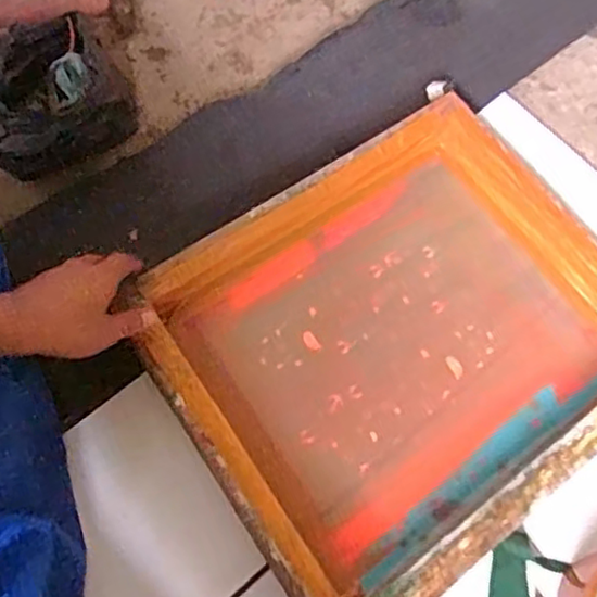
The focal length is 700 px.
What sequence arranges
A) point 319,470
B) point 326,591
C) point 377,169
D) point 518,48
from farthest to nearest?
point 518,48 > point 377,169 > point 319,470 > point 326,591

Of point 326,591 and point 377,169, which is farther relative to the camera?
point 377,169

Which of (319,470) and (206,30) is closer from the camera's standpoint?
(319,470)

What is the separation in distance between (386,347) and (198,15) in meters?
0.47

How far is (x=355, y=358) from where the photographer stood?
726 millimetres

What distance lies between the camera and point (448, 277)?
0.77 m

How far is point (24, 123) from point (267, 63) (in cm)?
33.8

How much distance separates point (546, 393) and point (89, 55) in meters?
0.58

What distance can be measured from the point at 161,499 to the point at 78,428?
0.320 feet

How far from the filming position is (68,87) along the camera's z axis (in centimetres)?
71.1

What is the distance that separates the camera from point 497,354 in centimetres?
75.1

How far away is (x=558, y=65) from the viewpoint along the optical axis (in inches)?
35.74

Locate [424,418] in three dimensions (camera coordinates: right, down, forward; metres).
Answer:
(0.114, 0.108, 0.717)

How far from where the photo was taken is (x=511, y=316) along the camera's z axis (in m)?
0.76

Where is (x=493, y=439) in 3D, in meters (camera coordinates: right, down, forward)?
(0.176, 0.125, 0.719)

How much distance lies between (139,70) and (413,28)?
0.35 metres

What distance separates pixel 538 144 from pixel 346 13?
0.935 feet

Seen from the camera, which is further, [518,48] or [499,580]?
[518,48]

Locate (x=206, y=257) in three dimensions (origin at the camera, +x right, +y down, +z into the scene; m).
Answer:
(-0.093, -0.043, 0.687)

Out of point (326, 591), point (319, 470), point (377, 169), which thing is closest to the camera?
point (326, 591)

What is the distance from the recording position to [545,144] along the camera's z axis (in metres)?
0.87

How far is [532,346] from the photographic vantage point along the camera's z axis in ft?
2.48

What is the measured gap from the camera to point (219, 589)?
0.63 metres
